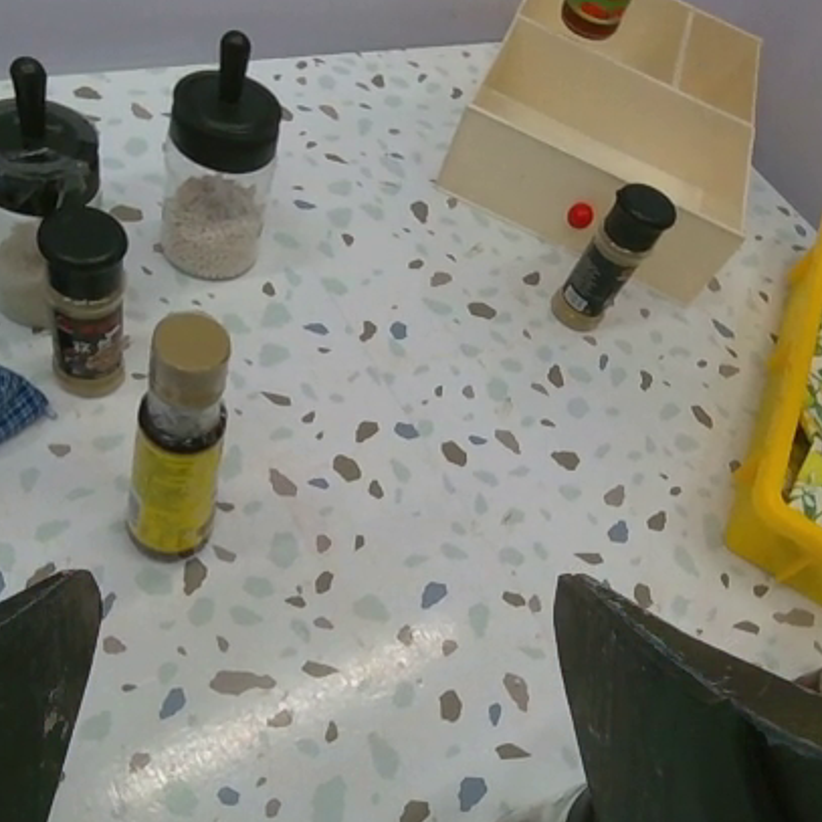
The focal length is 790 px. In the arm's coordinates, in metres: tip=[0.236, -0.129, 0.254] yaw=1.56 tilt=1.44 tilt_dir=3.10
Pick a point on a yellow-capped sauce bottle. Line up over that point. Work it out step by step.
Yellow-capped sauce bottle: at (182, 408)
Spot straight below the gripper: (215, 818)
Offset right in the image ≈ -0.036 m
Offset up in the image ≈ 0.123 m
Image right, in the arm's axes = (cos(yaw), sin(yaw)) = (cos(1.56), sin(1.56)) = (0.011, 1.000)
Image up, in the arm's axes = (-sin(yaw), cos(yaw)) = (-1.000, 0.011)
Move = offset right * image right + offset up * image up = -0.036 * (0.011, 1.000) + 0.123 * (-1.000, 0.011) = (-0.123, -0.035) m
Target = tip + move = (0.236, -0.129) + (-0.123, -0.035) = (0.113, -0.164) m
Distance to move = sqrt((-0.123)^2 + (-0.035)^2) = 0.128 m
Lined up before the move (within 0.02 m)? 0.128 >= 0.02, so no
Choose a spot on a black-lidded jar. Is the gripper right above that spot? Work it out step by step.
Black-lidded jar: at (641, 217)
Spot straight below the gripper: (215, 818)
Offset right in the image ≈ 0.221 m
Offset up in the image ≈ 0.340 m
Image right, in the arm's axes = (cos(yaw), sin(yaw)) = (cos(1.56), sin(1.56)) = (0.011, 1.000)
Image up, in the arm's axes = (-sin(yaw), cos(yaw)) = (-1.000, 0.011)
Move = offset right * image right + offset up * image up = 0.221 * (0.011, 1.000) + 0.340 * (-1.000, 0.011) = (-0.338, 0.225) m
Target = tip + move = (0.236, -0.129) + (-0.338, 0.225) = (-0.102, 0.096) m
Distance to move = sqrt((-0.338)^2 + 0.225^2) = 0.406 m
Lined up (within 0.02 m)? 0.406 >= 0.02, so no
